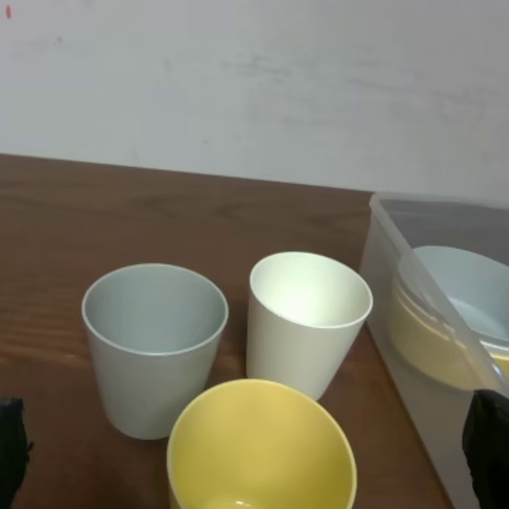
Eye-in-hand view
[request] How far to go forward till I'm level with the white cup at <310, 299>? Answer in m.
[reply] 0.205m
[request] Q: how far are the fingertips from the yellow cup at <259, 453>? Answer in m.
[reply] 0.146m
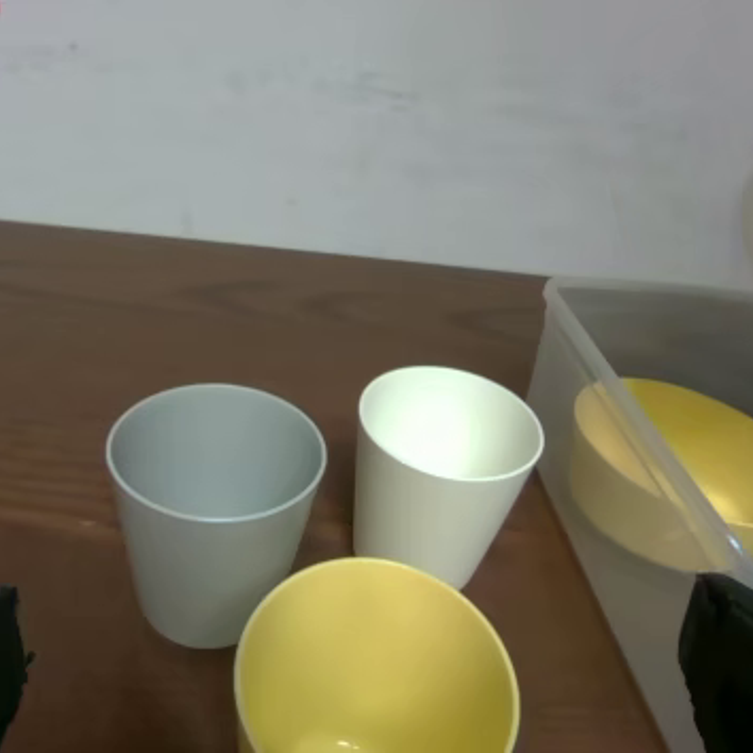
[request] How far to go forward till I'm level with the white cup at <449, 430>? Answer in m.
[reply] 0.206m
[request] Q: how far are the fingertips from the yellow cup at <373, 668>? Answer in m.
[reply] 0.146m
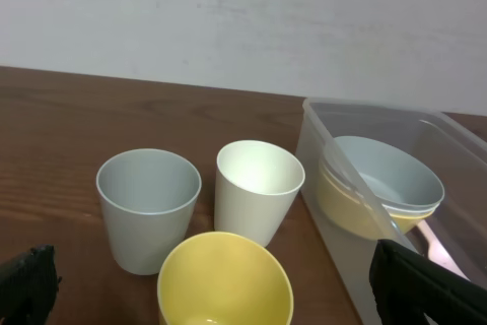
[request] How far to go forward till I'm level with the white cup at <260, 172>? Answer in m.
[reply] 0.206m
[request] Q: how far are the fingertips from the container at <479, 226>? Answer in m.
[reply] 0.375m
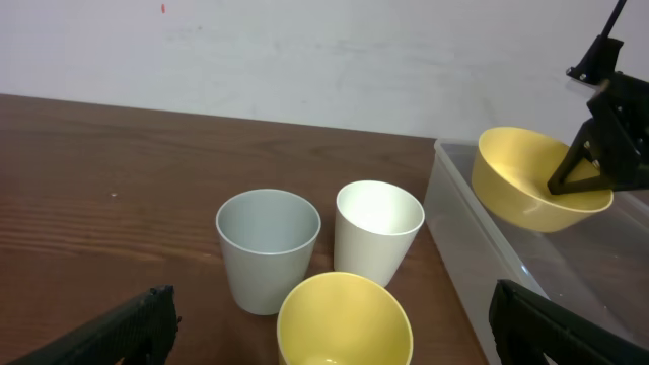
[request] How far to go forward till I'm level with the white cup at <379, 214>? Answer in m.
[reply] 0.205m
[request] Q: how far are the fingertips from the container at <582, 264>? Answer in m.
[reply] 0.414m
